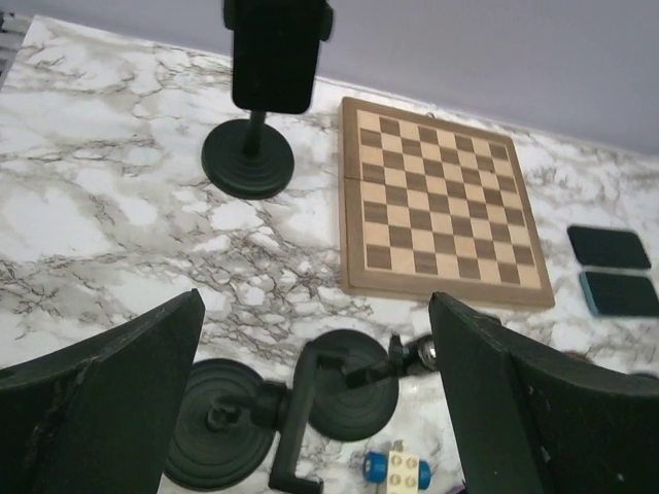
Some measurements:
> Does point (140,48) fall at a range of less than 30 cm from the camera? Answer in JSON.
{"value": false}
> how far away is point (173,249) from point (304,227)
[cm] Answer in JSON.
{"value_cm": 15.0}
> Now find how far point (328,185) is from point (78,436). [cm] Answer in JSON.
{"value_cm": 46.5}
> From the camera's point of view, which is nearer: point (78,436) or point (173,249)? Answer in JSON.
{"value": "point (78,436)"}
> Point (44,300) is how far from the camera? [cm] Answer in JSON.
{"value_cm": 36.9}
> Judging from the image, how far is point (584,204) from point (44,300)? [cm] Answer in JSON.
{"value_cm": 76.5}
